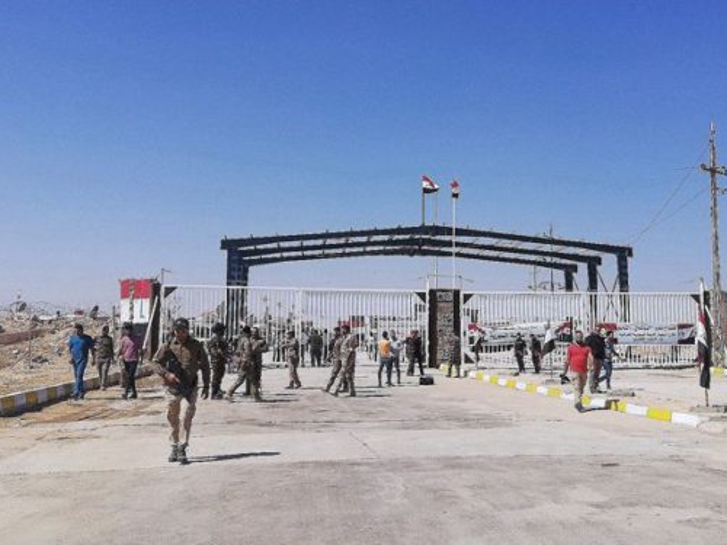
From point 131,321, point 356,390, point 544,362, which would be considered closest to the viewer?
point 356,390

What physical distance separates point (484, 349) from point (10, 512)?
2577 centimetres

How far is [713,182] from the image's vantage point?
29391mm

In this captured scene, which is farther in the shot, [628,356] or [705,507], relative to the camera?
[628,356]

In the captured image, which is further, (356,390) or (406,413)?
(356,390)

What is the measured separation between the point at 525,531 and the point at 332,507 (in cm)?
167

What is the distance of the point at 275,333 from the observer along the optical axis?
97.5 feet

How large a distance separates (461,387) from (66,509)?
16786 millimetres

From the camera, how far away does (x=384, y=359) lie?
2191 centimetres

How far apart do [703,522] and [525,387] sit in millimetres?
16194

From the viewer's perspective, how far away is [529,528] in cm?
568

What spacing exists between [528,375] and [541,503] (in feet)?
67.8

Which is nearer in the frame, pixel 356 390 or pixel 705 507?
pixel 705 507

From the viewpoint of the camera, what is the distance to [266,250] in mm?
40801

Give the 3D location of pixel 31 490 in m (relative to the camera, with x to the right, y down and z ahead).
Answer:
(-3.10, 2.04, 7.76)

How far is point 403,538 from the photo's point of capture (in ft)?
18.0

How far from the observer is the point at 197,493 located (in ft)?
24.2

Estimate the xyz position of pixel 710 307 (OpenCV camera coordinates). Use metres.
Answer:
(13.65, 1.38, 30.55)

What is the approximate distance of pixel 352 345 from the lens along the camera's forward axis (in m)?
18.4

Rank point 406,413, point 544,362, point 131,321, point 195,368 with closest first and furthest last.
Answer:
point 195,368
point 406,413
point 131,321
point 544,362

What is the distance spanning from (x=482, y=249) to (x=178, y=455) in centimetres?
3358

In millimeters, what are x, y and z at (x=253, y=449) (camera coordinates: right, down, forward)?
(-1380, 2248, 10269)

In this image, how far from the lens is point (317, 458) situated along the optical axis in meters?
9.36
